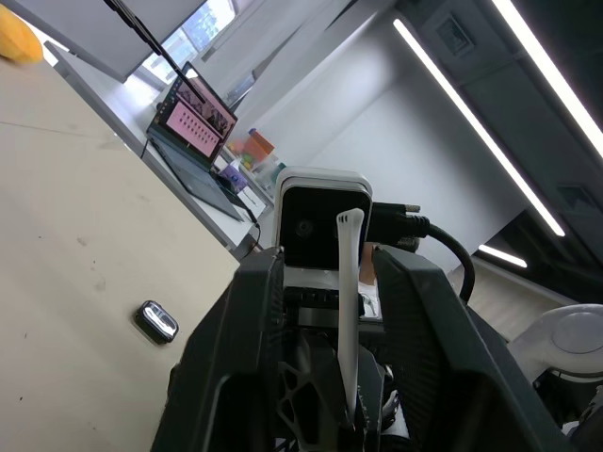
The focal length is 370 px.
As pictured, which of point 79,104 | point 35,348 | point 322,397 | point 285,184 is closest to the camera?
point 322,397

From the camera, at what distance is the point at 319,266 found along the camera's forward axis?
190mm

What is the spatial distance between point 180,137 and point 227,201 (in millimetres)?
248

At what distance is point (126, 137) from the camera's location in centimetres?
94.1

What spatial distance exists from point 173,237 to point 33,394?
0.36 metres

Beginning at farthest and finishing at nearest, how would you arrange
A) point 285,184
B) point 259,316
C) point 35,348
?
point 35,348
point 285,184
point 259,316

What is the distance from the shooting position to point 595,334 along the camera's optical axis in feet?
0.96

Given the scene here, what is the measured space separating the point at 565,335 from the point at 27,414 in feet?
1.26

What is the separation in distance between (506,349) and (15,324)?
263 mm

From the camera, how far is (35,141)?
1.356ft

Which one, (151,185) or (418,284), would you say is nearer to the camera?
(418,284)

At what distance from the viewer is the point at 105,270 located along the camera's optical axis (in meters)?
0.34

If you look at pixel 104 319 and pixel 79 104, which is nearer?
pixel 104 319

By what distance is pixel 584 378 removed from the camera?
0.29m

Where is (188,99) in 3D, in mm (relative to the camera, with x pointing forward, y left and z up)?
(1116, 324, 383)

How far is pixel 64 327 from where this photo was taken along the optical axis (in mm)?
253

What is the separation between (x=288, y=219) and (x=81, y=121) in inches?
22.05

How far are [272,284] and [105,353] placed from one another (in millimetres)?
245

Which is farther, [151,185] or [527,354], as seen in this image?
[151,185]

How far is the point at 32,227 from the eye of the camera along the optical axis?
30.3cm

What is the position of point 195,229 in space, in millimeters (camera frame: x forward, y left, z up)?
(689, 187, -5)

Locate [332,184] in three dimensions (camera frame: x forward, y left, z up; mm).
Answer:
(175, -17, 20)

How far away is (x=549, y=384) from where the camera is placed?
316mm
